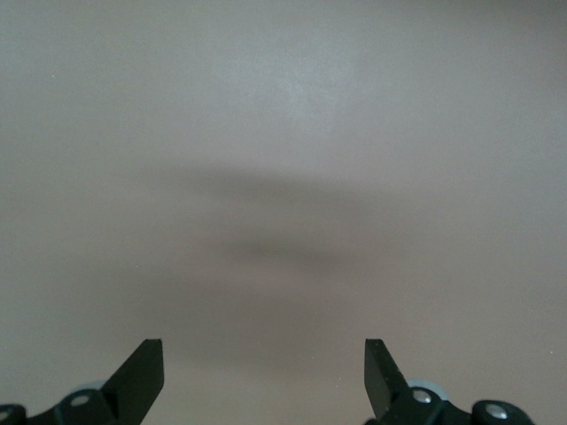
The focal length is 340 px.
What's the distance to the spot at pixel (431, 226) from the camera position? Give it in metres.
about 0.496 m
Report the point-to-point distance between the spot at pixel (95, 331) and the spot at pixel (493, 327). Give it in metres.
about 0.636 m
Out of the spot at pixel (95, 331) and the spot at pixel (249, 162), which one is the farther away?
the spot at pixel (95, 331)
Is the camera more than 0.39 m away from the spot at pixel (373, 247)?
yes
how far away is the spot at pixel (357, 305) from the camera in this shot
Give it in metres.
about 0.530 m
